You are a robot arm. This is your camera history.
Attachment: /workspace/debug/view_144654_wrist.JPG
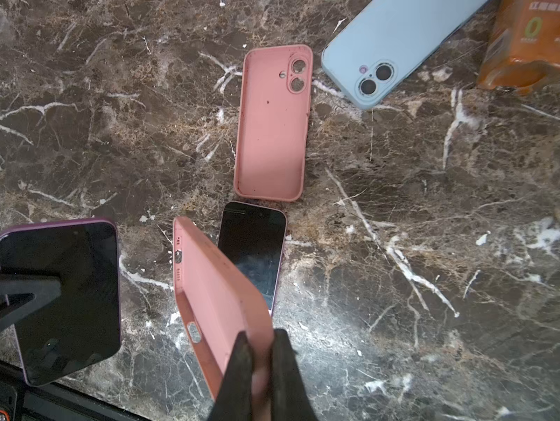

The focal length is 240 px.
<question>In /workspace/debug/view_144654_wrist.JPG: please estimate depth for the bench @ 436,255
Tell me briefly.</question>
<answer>Roughly 230 mm.</answer>
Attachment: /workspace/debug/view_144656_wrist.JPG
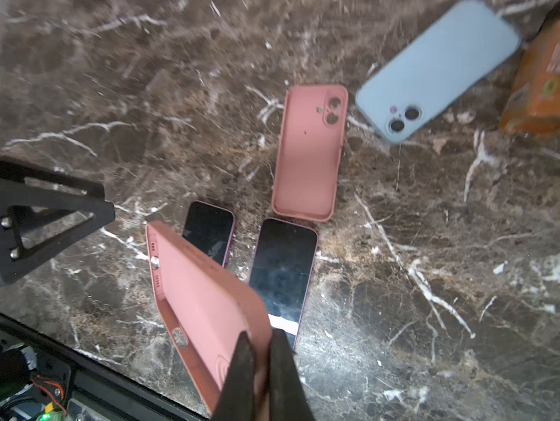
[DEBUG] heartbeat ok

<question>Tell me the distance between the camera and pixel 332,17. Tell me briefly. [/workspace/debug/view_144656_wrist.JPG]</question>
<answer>Roughly 297 mm from the viewpoint.</answer>
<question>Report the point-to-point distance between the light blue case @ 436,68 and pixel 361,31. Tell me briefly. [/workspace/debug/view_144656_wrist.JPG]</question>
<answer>Straight line: 96 mm.</answer>
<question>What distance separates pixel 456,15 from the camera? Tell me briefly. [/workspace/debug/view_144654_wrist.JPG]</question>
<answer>Around 224 mm.</answer>
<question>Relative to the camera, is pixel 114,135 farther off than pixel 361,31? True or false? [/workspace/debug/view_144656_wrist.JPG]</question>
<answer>true</answer>
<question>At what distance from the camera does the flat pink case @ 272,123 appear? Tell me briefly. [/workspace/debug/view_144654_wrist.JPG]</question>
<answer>252 mm or so.</answer>
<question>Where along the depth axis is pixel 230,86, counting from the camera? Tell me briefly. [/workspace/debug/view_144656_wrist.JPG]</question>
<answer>318 mm or so.</answer>
